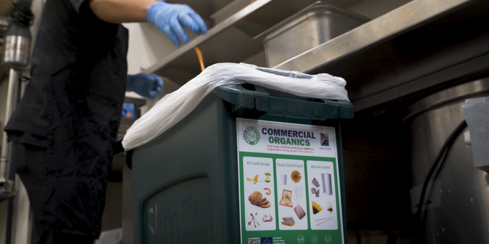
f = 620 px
teleop here, will the blue latex glove at (145, 85) fit between the pads at 0.1 feet open? Answer: no
How far away from the viewer does the blue latex glove at (145, 85) sit? Answer: 7.5 feet
